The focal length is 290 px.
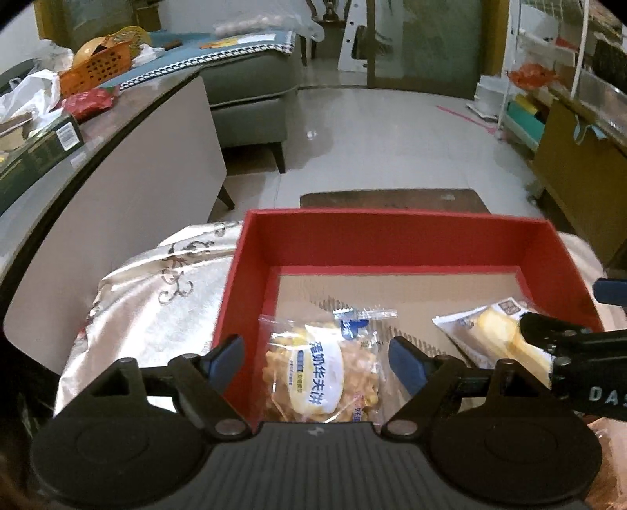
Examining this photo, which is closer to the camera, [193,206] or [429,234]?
[429,234]

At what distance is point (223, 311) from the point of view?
169 mm

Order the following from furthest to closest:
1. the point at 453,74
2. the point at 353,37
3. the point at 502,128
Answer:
the point at 353,37 > the point at 453,74 > the point at 502,128

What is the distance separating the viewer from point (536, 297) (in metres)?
0.230

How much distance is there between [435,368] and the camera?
9.8cm

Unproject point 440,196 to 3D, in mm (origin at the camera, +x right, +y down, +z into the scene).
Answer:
(184, -112, 390)

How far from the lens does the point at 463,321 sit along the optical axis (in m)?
0.212

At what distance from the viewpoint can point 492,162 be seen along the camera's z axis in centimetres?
89.8

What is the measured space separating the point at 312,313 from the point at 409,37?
1.759 m

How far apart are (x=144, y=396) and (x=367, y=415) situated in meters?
0.142

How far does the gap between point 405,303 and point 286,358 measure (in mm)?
117

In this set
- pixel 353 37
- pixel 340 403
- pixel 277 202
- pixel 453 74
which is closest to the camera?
pixel 340 403

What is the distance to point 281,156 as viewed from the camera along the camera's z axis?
0.820 metres

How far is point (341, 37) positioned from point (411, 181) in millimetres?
2001

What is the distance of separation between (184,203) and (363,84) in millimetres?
1515

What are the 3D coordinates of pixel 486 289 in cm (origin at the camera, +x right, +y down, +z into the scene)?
(16.7, 1.6, 25.0)

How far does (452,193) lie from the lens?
0.394 metres

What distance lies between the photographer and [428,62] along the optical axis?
127.8cm

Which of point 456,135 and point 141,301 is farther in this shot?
point 456,135

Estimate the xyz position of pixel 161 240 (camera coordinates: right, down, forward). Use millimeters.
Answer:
(-240, -51, 408)

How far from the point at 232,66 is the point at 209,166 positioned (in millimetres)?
262

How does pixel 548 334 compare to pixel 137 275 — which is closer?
pixel 548 334

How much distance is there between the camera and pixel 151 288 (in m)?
0.261
